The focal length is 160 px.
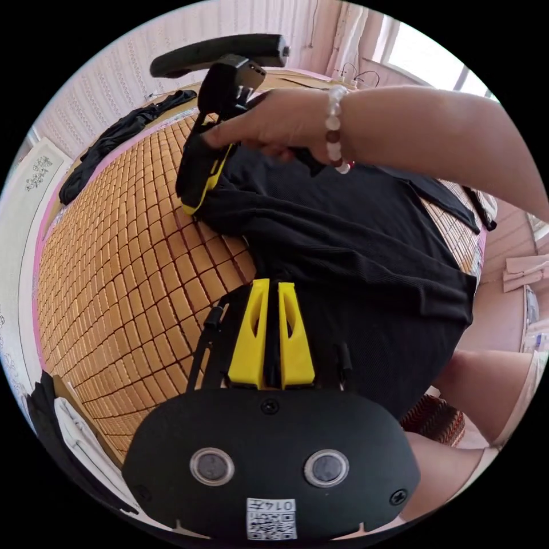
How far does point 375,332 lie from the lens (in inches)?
6.14

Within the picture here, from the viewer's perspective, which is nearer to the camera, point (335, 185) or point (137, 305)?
point (137, 305)

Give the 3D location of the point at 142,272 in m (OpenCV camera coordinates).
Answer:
(-0.175, -0.010, 0.165)

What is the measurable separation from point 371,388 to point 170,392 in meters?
0.231

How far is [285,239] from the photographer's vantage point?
0.550 feet

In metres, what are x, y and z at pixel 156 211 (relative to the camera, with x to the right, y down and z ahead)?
(-0.179, -0.103, 0.187)

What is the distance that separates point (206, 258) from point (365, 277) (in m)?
0.178

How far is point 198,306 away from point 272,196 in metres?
0.159

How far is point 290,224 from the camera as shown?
17.8cm

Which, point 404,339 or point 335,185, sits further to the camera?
point 335,185

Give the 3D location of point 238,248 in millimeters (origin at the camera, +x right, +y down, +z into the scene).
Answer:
(-45, -37, 180)

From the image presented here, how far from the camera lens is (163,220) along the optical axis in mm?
183

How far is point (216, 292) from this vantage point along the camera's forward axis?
165 mm

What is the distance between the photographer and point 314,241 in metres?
0.176

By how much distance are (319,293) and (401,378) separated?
6.30 inches

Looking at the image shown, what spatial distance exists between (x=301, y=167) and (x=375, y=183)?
13.2cm

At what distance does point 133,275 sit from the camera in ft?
0.536

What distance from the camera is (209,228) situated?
18.4cm

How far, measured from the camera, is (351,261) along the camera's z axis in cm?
16.3

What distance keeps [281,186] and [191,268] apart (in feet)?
0.511
